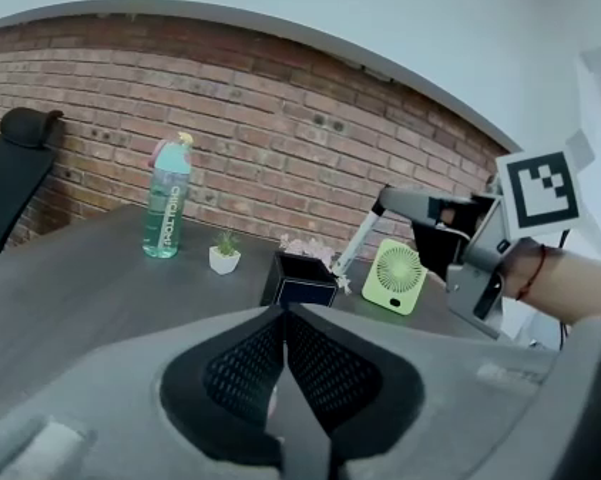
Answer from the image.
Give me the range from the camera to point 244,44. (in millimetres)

524

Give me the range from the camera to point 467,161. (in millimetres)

802

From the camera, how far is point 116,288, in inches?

11.8

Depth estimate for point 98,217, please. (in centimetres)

47.2

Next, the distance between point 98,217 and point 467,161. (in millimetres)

1415

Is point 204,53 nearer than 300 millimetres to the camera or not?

No.

